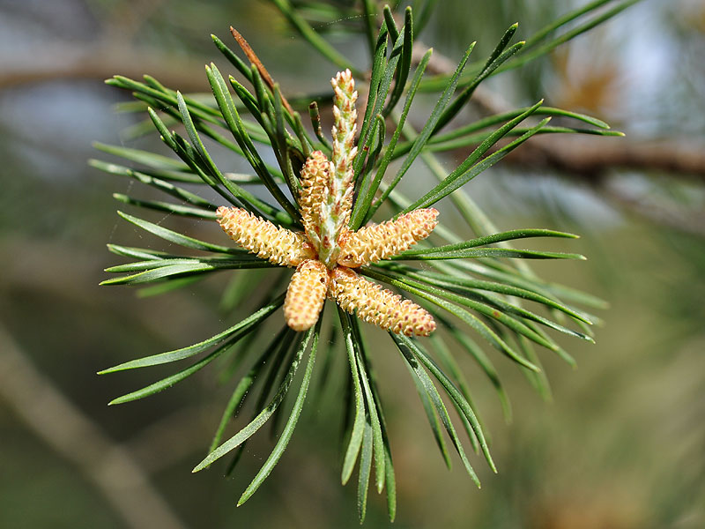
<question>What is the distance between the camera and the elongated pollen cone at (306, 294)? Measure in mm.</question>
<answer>116mm</answer>
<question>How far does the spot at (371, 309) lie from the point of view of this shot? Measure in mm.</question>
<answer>119mm</answer>
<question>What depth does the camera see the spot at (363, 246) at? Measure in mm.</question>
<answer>122mm</answer>
